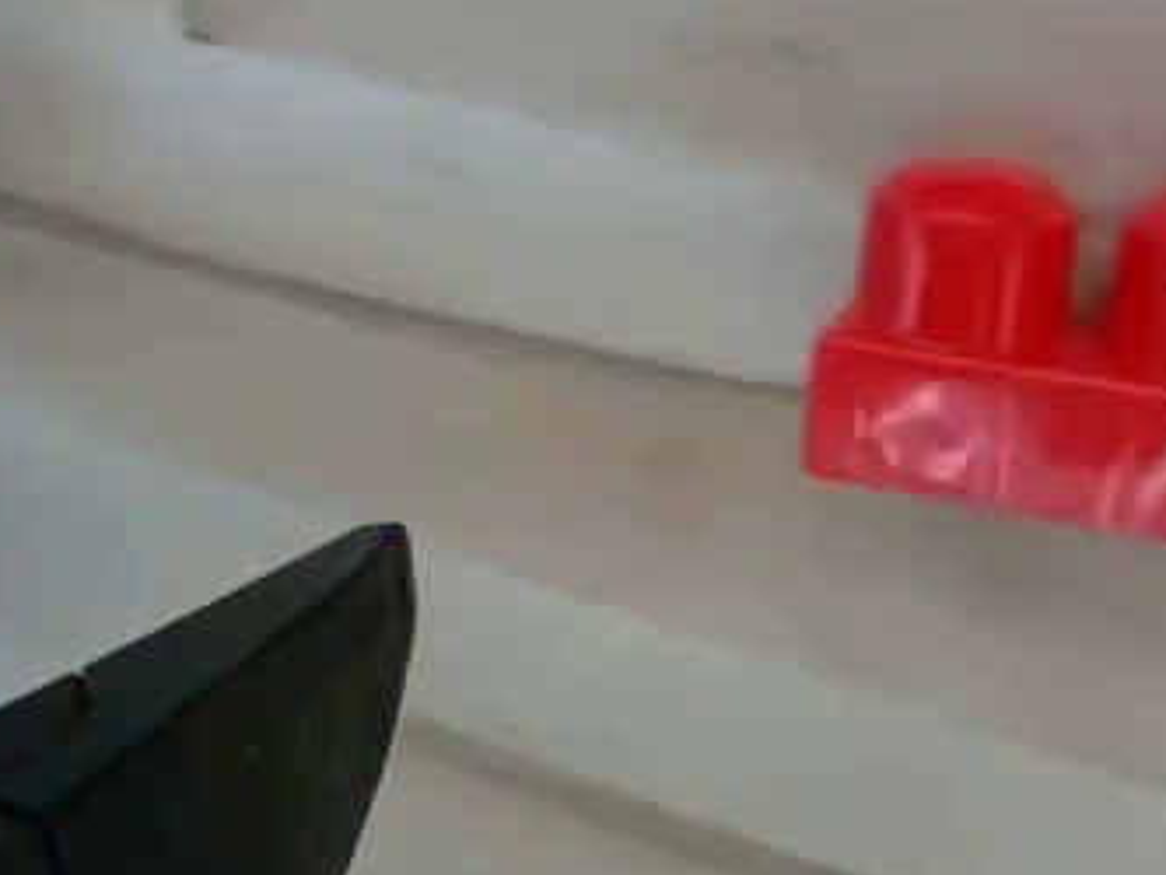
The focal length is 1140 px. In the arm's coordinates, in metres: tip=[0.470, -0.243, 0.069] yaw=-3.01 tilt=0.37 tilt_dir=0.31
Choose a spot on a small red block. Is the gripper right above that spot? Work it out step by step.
Small red block: pixel (1087, 365)
Spot straight below the gripper: (931, 423)
Gap right in the picture: about 0.017 m
Gap up in the picture: about 0.007 m
Picture right, in the arm's axes = (cos(yaw), sin(yaw)) = (cos(-3.01), sin(-3.01)) = (-0.991, -0.131)
Picture up, in the arm's axes = (-sin(yaw), cos(yaw)) = (0.131, -0.991)
Move = gap right * picture right + gap up * picture up = 0.017 * (-0.991, -0.131) + 0.007 * (0.131, -0.991) = (-0.016, -0.009) m
Goal = tip + move = (0.470, -0.243) + (-0.016, -0.009) = (0.454, -0.252) m
Length of the move = sqrt((-0.016)^2 + (-0.009)^2) = 0.018 m
Lined up (within 0.02 m)? 0.018 < 0.02, so yes
